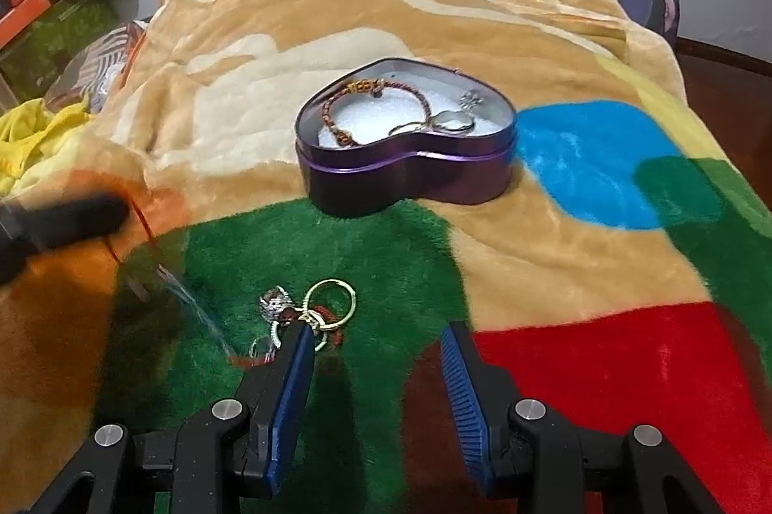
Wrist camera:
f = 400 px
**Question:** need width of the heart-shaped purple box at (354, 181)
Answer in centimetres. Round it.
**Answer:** 10 cm

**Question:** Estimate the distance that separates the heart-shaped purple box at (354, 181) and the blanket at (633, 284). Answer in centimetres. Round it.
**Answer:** 12 cm

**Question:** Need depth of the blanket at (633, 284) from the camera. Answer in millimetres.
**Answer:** 129 mm

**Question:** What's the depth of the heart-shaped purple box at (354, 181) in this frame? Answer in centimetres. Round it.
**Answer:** 16 cm

